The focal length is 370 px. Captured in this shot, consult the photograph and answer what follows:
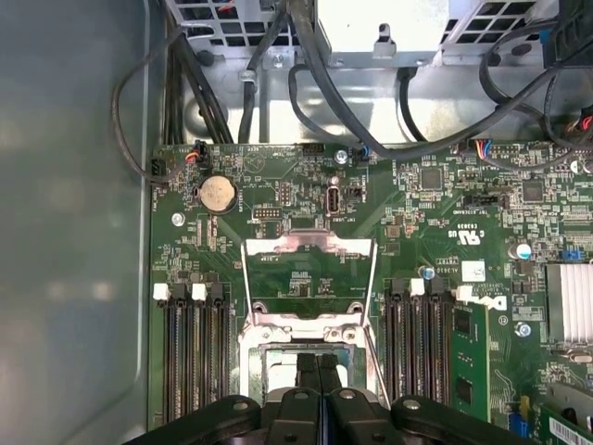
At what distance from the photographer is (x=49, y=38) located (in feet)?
0.426

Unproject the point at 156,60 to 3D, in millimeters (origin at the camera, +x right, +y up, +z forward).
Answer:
(-82, 99, 217)

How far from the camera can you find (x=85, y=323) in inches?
6.04

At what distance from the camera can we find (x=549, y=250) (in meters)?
0.206

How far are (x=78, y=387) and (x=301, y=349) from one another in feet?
0.344

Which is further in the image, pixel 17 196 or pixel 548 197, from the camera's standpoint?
pixel 548 197

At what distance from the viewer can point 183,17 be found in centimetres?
19.5

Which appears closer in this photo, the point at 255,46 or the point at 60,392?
the point at 60,392

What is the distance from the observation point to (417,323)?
20.2cm

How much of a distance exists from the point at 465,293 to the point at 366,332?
2.16 inches

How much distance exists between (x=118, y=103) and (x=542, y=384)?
0.880ft

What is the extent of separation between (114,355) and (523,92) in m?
0.249

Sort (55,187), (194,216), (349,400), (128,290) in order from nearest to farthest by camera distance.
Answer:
(349,400), (55,187), (128,290), (194,216)

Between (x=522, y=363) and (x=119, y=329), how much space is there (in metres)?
0.216

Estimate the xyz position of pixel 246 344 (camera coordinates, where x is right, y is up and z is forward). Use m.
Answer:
(-0.026, -0.065, 0.204)

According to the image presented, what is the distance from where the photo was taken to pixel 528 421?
0.190m

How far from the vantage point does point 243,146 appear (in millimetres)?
215

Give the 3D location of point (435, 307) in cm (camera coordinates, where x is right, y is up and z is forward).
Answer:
(7.7, -4.4, 20.1)

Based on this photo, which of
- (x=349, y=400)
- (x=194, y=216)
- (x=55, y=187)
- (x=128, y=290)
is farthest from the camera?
(x=194, y=216)

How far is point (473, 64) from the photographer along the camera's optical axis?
231mm

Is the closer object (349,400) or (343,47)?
(349,400)

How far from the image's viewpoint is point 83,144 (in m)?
0.152

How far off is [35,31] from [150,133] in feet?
0.306
